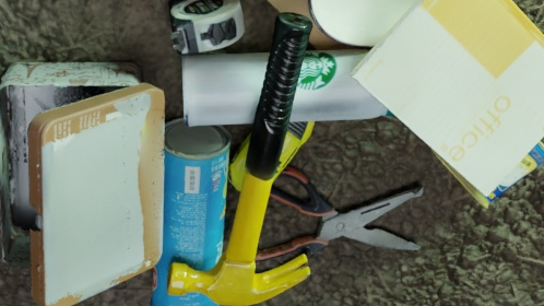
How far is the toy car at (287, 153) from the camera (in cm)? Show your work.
Edge pixels: (229, 165), (312, 132)
True size across the view ≈ 8.6 cm
Size in pixels = √((312 - 229)² + (165 - 132)²) = 89 px
Focal length ≈ 1000 px
Depth = focal length × true size / size in pixels = 1000 × 8.6 / 89 = 96.6 cm
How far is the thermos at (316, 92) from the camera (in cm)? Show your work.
Edge pixels: (183, 114), (387, 108)
True size across the view ≈ 18.5 cm
Size in pixels = √((387 - 183)² + (114 - 108)²) = 204 px
Depth = focal length × true size / size in pixels = 1000 × 18.5 / 204 = 90.7 cm
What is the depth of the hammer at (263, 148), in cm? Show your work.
Edge pixels: (302, 15), (180, 295)
True size across the view ≈ 27.2 cm
Size in pixels = √((302 - 180)² + (295 - 15)²) = 305 px
Depth = focal length × true size / size in pixels = 1000 × 27.2 / 305 = 89.2 cm
